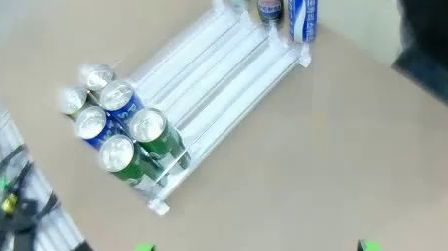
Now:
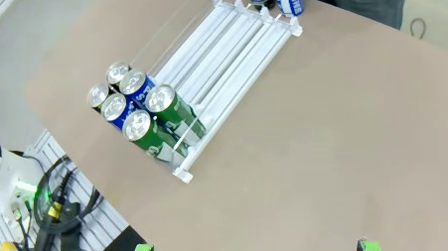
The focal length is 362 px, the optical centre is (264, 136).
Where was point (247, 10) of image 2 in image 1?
[254, 26]
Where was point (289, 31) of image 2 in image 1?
[297, 60]
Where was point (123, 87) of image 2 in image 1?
[105, 100]
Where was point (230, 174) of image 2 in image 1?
[213, 214]
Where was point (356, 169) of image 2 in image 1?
[349, 231]
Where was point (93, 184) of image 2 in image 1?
[53, 189]
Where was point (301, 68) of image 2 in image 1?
[305, 107]
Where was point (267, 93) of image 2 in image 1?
[264, 129]
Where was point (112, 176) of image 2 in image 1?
[78, 189]
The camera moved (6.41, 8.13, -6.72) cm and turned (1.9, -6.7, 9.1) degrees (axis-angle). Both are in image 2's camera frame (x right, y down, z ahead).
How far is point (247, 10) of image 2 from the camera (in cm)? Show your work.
Same point in image 1: (254, 26)
Lens distortion: too large to triangulate
Depth ≈ 75.9 cm
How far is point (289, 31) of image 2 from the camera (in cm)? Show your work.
Same point in image 1: (297, 60)
Lens distortion: small
Corrected for the turn = (297, 60) rotated by (-1.9, 6.7, -9.1) degrees = (328, 64)
Shift in x = 328 − 289 = 39 px
Pixels from centre = 328 − 264 = 64 px
Depth = (focal length × move right − pixels from centre × move ahead) ÷ shift = (362 × 6.41 − 64 × (-6.72)) ÷ 39 = (2320.42 − (-430.08)) ÷ 39 = 2750.5 ÷ 39 = 70.5 cm
